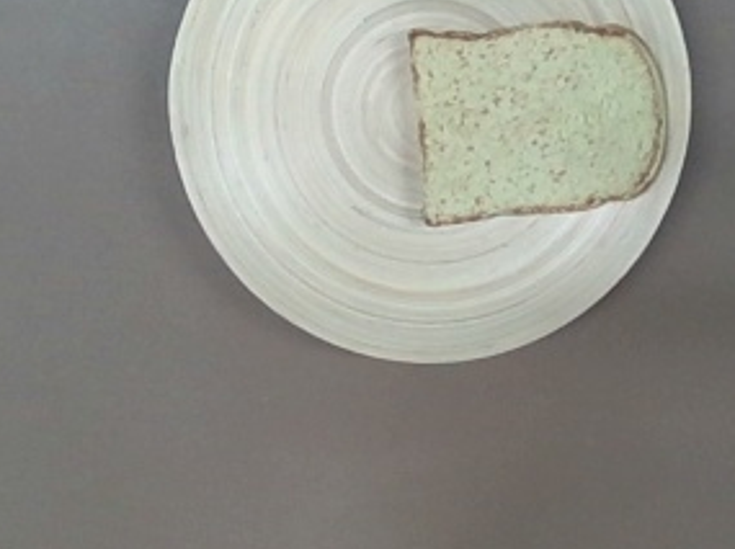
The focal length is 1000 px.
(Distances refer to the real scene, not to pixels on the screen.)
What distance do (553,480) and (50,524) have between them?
34.3 cm

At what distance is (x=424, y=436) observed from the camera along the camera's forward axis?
667 millimetres

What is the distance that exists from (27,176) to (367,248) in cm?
22.1

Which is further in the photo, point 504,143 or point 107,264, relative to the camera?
point 107,264

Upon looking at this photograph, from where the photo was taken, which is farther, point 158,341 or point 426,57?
point 158,341

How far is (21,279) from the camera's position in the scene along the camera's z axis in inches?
25.89

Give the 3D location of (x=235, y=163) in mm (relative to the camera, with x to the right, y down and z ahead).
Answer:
(-78, -67, 603)

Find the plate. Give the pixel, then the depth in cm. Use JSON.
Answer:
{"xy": [284, 132], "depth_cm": 60.8}

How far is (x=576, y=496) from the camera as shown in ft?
2.196

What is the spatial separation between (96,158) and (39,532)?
26.2cm

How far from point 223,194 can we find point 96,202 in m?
0.095

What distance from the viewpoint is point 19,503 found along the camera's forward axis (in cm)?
69.4

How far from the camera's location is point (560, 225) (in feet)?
1.954

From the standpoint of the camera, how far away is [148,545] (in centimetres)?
69.6

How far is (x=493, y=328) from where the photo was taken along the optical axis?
1.995 feet

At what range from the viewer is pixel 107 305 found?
65.9 centimetres

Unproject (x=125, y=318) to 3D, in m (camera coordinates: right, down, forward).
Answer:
(-0.157, 0.028, 0.661)

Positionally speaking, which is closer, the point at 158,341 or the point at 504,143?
the point at 504,143
